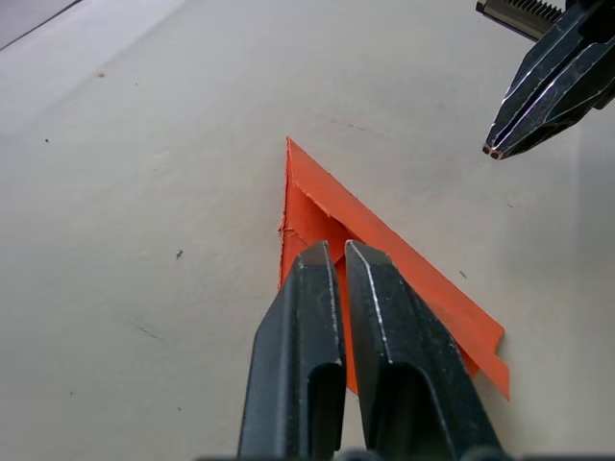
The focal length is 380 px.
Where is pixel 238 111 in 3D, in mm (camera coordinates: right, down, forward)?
(-38, -65, 209)

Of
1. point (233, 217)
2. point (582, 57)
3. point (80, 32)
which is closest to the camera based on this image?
point (582, 57)

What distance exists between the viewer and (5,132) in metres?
0.186

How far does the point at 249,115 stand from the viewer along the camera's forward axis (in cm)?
20.9

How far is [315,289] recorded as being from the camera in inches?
2.78

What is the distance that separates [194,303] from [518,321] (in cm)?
14.1

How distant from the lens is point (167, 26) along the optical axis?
0.245m

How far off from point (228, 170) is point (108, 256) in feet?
0.219

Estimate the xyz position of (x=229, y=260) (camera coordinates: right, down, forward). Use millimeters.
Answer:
(-34, 14, 164)

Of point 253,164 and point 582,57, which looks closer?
point 582,57

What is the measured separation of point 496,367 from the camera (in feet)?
0.494

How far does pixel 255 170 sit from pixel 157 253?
61 millimetres

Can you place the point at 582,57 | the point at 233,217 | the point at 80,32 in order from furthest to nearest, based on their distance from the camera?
the point at 80,32, the point at 233,217, the point at 582,57

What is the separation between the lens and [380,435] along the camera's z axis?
6.8cm

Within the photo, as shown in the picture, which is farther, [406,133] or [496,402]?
[406,133]

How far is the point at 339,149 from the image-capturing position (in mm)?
204

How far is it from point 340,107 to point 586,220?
0.493ft

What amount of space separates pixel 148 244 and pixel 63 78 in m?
0.125

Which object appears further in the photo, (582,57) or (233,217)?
(233,217)

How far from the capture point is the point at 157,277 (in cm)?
15.6

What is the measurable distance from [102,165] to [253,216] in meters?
0.078

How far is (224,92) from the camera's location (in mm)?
217

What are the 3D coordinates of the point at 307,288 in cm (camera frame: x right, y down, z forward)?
(0.0, 1.1, 7.1)
